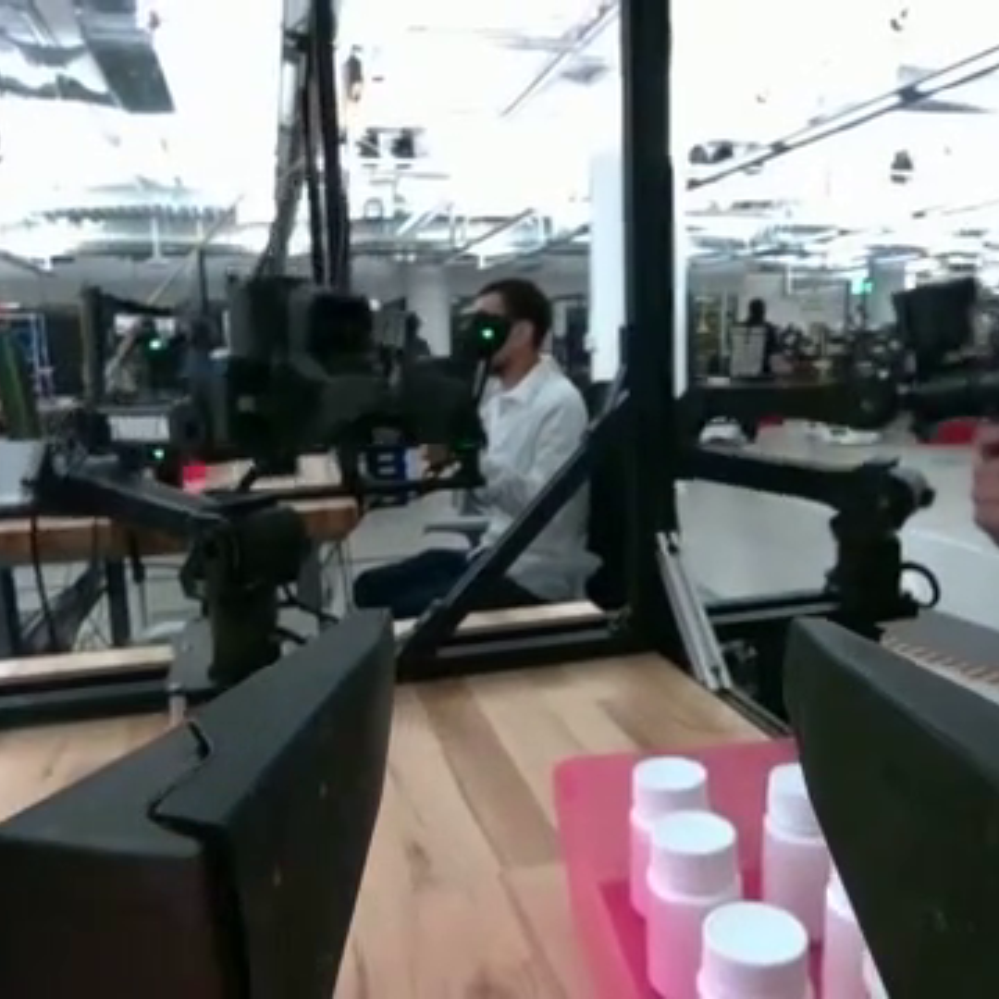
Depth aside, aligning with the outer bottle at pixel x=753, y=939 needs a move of 3 in right and 7 in down.
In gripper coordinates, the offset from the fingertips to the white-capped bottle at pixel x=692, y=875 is 2 in right, 8 in down and 8 in forward.
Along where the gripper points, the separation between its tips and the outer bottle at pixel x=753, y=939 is 6 in.
